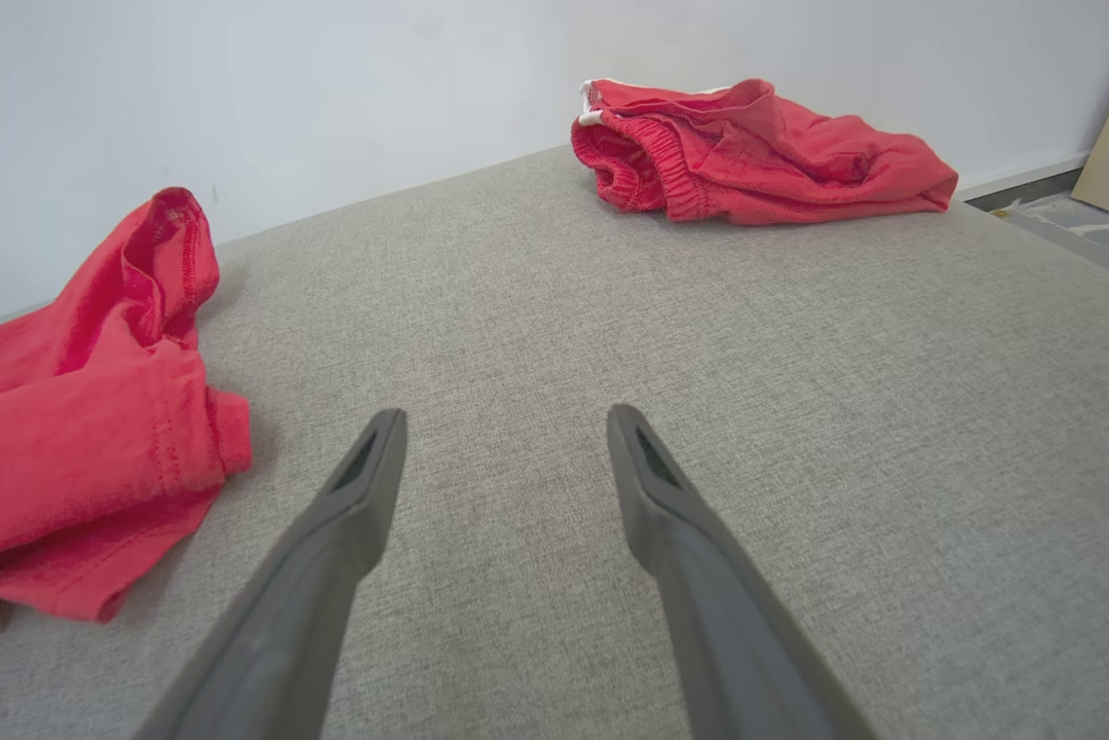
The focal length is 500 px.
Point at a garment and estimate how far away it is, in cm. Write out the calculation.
Position in the image: (726, 152)
Endpoints: (575, 152), (932, 152)
Apparent size = 932 − 575 = 357 px
Actual size ≈ 18.4 cm
Depth = focal length × actual size / apparent size = 500 × 18.4 / 357 = 25.8 cm
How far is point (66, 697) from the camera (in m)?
0.14
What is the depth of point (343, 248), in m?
0.31
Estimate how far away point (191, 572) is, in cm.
16.0
